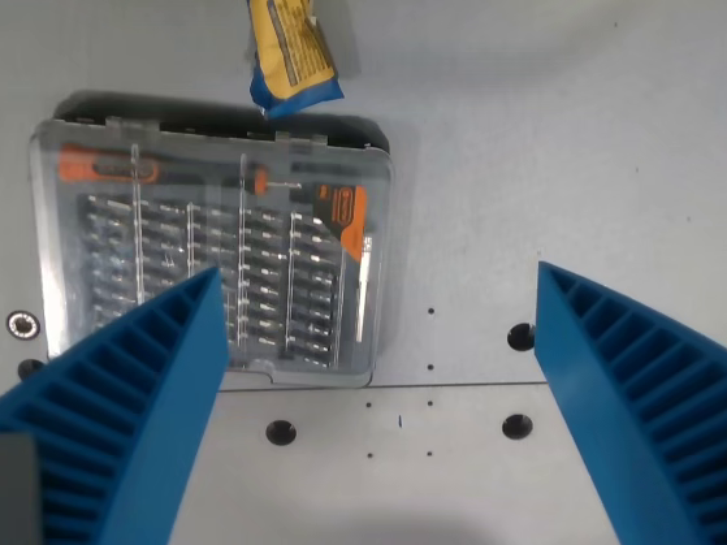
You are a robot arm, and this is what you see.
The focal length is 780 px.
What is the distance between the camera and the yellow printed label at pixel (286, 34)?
approx. 13.5 inches
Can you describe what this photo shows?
A clear plastic case of screwdriver bits and orange-and-black tools sits on a grey table with holes in it, near a yellow and blue packet, with two blue gripper fingers reaching in from the sides.
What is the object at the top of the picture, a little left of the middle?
It is a yellow and blue packet with printed text on it.
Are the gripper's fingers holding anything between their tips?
No, they're open and empty.
